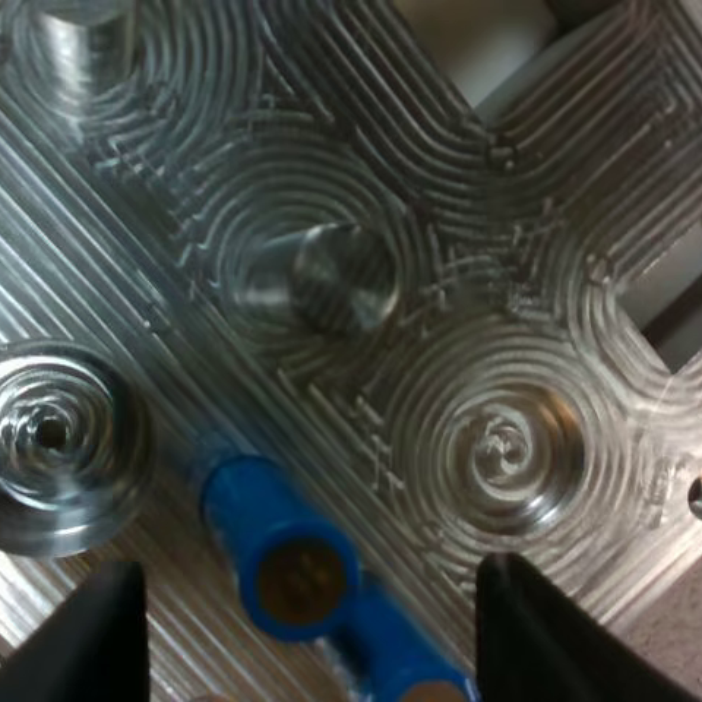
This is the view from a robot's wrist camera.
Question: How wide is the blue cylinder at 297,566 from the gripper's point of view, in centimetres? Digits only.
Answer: 1.6

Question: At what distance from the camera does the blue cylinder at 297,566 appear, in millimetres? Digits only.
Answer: 139

